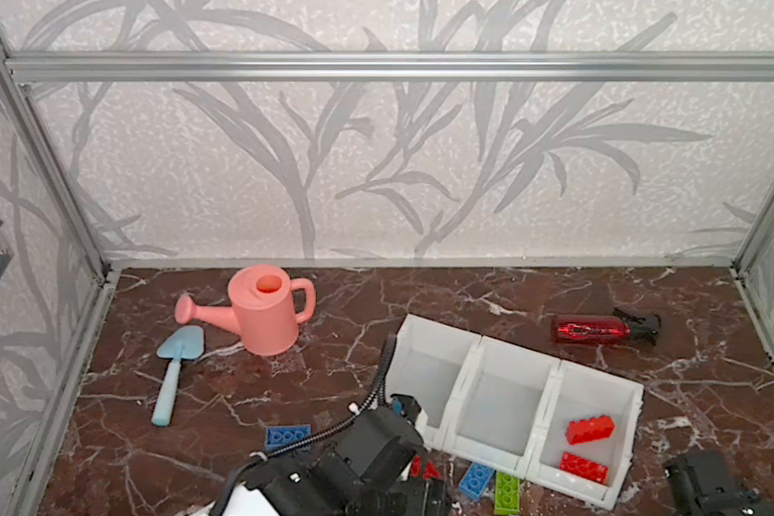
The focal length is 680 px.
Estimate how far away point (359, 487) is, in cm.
60.5
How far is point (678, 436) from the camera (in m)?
1.013
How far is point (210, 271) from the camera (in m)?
1.233
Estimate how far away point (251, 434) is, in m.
1.022
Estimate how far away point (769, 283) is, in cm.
121.2
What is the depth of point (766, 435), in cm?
101.1
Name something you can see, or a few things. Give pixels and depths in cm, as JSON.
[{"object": "pink watering can", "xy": [268, 308], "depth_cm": 102.6}, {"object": "green lego under bins", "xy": [506, 486], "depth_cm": 93.5}, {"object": "blue lego under bins", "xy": [477, 479], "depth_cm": 94.6}]
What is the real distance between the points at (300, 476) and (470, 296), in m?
0.658
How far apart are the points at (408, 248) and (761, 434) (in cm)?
64.9
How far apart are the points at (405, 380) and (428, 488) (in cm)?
38.2
